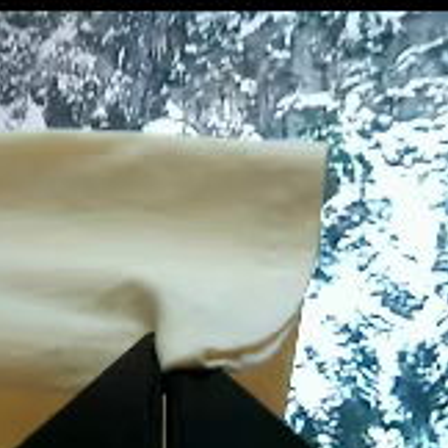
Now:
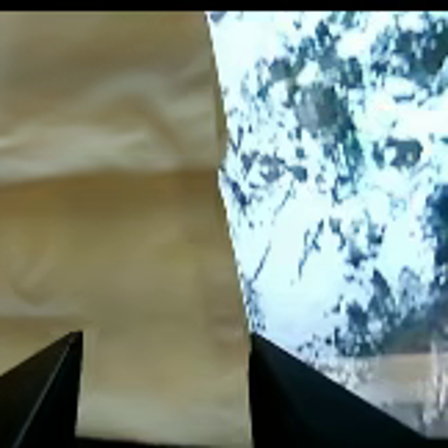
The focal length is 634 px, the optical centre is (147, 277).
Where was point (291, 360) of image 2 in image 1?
on the gripper
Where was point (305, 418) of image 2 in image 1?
on the gripper
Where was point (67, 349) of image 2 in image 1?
on the gripper
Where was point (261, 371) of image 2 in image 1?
on the gripper
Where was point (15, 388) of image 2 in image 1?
on the gripper
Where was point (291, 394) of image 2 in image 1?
on the gripper
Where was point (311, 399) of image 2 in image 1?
on the gripper
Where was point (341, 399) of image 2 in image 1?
on the gripper
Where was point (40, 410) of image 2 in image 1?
on the gripper
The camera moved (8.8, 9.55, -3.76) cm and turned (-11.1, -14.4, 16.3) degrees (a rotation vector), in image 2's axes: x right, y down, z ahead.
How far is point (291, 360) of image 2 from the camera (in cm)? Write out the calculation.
Same point in image 1: it moves with the camera, so can't triangulate
Depth ≈ 14.6 cm
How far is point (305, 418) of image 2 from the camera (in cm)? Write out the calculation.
Same point in image 1: it moves with the camera, so can't triangulate
Depth ≈ 12.0 cm
